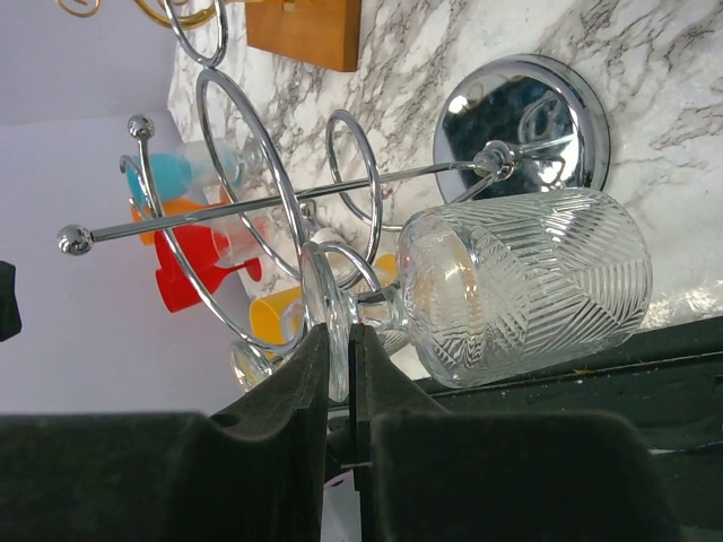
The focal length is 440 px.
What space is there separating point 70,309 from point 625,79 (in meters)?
0.906

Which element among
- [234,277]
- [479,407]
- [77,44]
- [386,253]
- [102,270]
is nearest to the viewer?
[479,407]

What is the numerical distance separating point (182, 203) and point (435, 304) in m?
0.714

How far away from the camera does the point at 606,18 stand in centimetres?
27.6

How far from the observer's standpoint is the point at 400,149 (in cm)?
45.2

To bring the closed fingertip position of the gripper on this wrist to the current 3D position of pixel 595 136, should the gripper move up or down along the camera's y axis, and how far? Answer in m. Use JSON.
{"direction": "up", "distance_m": 0.111}

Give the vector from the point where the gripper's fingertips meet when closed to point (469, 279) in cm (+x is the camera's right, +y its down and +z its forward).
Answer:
(4.2, -1.8, 0.5)

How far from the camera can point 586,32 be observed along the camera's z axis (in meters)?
0.286

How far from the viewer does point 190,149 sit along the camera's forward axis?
704 millimetres

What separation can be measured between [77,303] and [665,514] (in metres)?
0.966

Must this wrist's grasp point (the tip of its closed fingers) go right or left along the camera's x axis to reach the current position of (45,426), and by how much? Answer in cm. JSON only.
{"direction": "left", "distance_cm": 1.8}

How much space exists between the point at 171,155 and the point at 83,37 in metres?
0.274

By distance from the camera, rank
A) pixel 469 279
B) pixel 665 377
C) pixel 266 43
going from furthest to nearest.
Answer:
pixel 266 43, pixel 665 377, pixel 469 279

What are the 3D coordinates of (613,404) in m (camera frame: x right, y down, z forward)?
(0.198, 0.104, 0.349)

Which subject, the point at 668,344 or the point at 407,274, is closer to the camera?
the point at 407,274

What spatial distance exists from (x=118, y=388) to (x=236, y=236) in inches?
16.13

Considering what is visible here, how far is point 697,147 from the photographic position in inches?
10.20

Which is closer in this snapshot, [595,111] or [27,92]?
[595,111]

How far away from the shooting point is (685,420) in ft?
1.019

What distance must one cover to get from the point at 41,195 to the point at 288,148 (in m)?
0.565

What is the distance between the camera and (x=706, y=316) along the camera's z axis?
0.282 meters

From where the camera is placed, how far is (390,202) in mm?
488

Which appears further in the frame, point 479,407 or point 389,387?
point 479,407

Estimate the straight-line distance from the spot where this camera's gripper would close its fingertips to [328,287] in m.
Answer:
0.016

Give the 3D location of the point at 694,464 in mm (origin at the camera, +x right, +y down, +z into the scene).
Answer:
(235, 136, 312)

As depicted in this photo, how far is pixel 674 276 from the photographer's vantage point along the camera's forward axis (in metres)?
0.289

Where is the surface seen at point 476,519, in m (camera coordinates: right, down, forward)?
(0.007, 0.016, 0.029)
